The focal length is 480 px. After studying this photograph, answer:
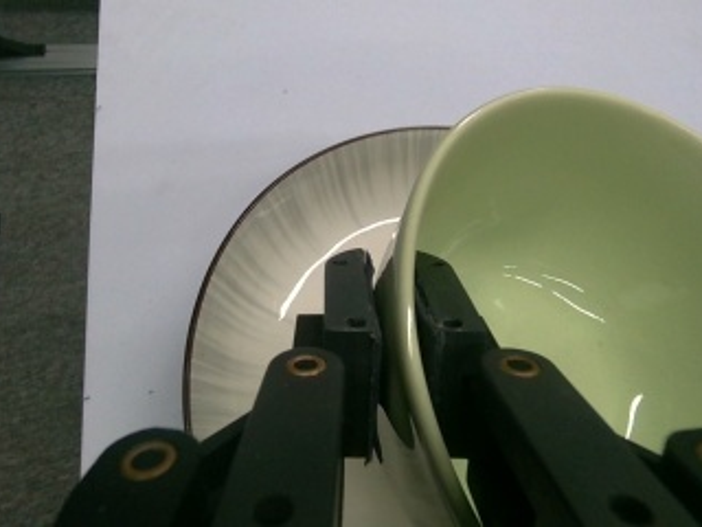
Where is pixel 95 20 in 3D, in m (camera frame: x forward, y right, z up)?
(1.032, -0.568, 0.539)

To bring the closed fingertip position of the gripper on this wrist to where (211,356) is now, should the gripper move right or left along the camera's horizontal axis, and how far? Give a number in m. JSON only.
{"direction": "left", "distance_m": 0.045}

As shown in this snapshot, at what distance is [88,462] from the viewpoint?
135 millimetres

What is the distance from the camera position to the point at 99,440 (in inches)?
5.46

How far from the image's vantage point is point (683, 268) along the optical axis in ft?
0.40

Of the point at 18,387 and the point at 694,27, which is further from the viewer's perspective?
the point at 18,387

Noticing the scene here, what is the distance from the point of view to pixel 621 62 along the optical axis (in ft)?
0.92

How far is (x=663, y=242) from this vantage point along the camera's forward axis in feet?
0.40

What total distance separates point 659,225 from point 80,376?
2.565 feet

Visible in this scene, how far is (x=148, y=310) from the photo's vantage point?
16.0 centimetres

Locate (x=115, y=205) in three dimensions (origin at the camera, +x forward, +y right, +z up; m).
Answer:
(0.178, -0.090, 0.022)

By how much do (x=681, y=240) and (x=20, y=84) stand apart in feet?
3.88

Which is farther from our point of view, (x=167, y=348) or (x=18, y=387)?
(x=18, y=387)

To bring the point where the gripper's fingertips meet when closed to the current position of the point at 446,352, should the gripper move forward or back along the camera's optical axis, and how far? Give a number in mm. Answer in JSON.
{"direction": "back", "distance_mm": 45}

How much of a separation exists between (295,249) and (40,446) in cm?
69.4

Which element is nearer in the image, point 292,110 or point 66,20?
point 292,110

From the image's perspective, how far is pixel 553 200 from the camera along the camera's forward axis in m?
0.12

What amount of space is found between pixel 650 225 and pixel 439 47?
17.7 centimetres

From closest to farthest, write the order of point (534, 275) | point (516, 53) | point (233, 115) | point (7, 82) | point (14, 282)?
point (534, 275) → point (233, 115) → point (516, 53) → point (14, 282) → point (7, 82)

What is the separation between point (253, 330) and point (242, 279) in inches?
0.65

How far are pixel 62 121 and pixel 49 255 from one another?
307mm

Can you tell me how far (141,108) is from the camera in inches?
8.01

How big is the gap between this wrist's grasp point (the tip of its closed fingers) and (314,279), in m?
0.06

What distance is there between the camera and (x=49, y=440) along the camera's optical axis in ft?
2.16

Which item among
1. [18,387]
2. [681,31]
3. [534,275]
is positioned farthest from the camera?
[18,387]

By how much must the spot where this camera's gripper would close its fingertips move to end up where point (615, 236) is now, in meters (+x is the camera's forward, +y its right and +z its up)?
(0.014, 0.064, 0.015)

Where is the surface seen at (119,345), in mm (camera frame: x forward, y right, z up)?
(153, -76, -27)
